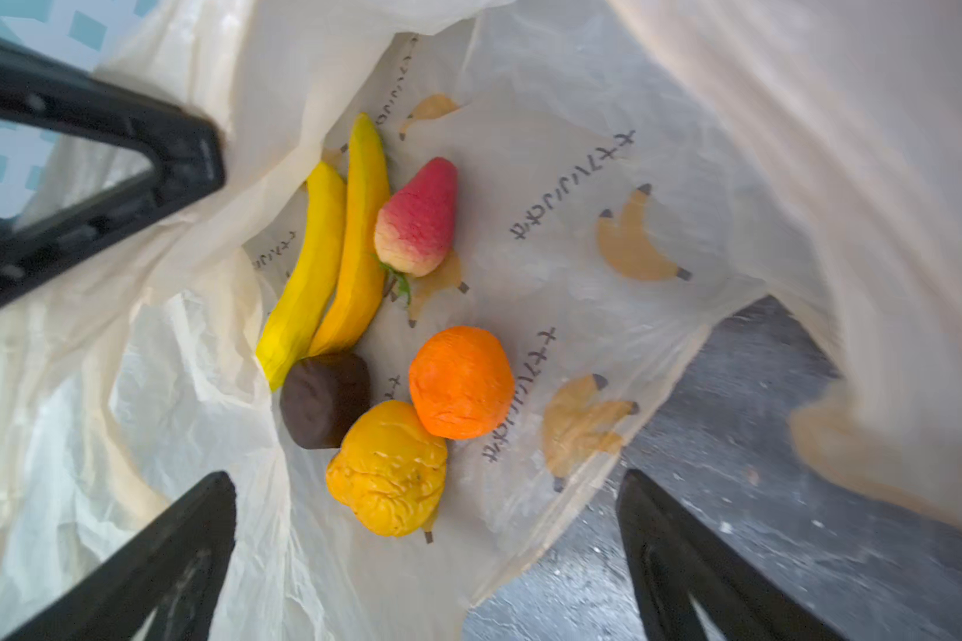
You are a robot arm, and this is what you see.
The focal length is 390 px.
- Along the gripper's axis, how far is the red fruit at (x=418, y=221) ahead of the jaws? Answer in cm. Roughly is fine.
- approx. 16 centimetres
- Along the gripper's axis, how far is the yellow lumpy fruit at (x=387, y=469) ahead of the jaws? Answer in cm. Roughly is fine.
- approx. 8 centimetres
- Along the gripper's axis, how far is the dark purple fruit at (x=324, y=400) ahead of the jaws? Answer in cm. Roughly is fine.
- approx. 13 centimetres
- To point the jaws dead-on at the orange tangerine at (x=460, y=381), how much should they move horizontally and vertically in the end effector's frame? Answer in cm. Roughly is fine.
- 2 centimetres right, 5 centimetres down
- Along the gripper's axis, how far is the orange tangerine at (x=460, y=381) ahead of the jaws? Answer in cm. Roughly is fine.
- approx. 10 centimetres
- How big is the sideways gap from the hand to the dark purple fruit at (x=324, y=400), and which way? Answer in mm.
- 66 millimetres left
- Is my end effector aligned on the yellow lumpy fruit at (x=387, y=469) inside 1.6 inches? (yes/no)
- no
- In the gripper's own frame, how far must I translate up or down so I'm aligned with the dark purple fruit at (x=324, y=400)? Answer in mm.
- 86 millimetres down
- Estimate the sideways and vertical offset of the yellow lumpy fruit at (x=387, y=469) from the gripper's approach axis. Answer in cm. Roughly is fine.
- 2 centimetres left, 9 centimetres down
